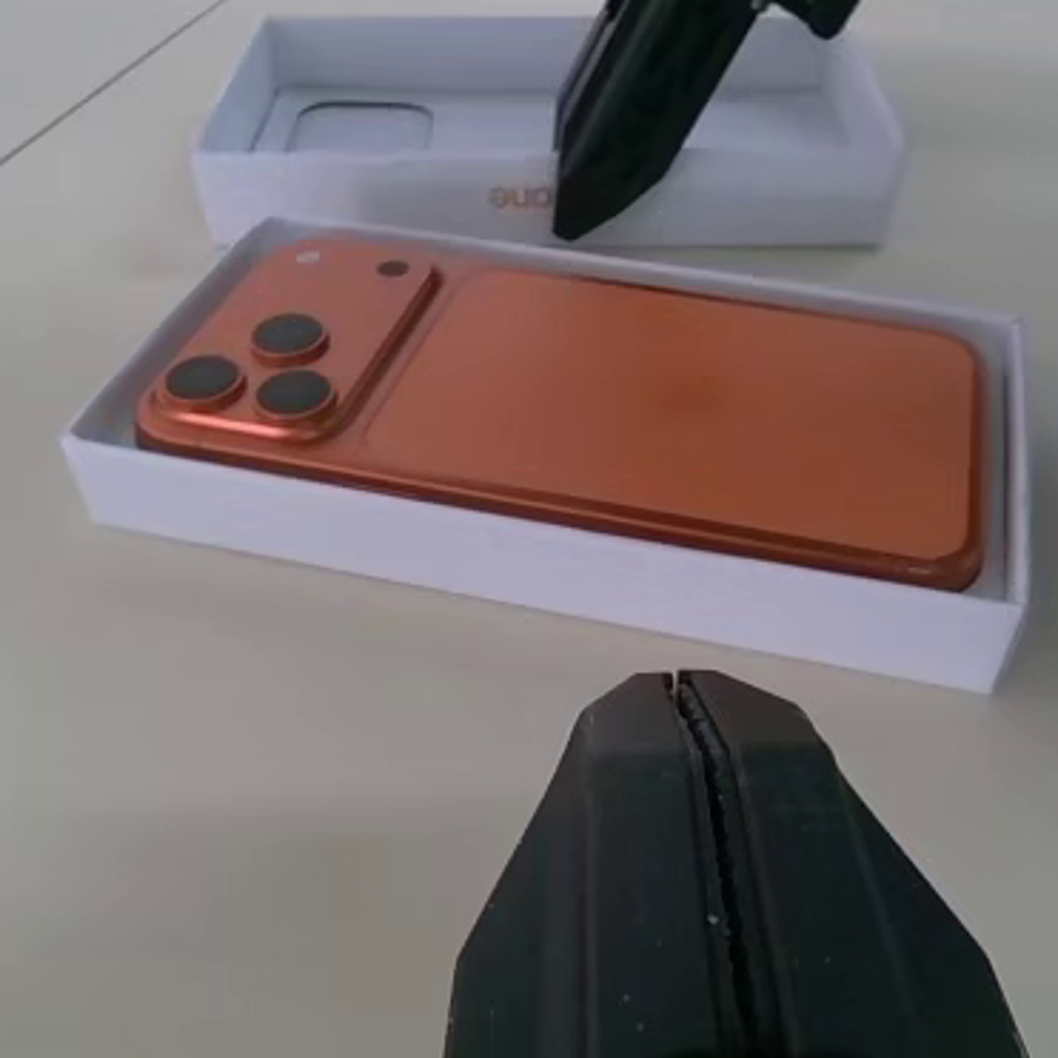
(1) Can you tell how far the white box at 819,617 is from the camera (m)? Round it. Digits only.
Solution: 0.19
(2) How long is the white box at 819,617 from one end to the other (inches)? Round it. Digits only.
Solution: 7
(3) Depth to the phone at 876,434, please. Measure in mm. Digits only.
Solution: 206
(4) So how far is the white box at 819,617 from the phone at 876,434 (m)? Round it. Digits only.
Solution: 0.04
